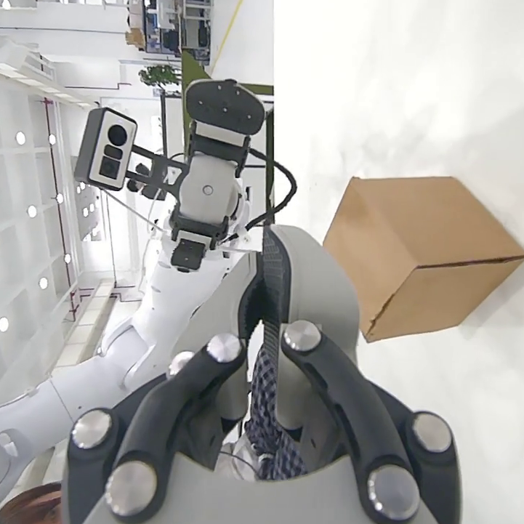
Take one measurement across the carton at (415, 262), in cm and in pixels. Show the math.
Actual size ≈ 12.3 cm
Opposite edges: (346, 189), (467, 316)
Apparent size = sqrt((467 - 346)^2 + (316 - 189)^2) = 175 px
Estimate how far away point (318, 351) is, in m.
0.08
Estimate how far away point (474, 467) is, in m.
0.25
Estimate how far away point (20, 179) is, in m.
5.37
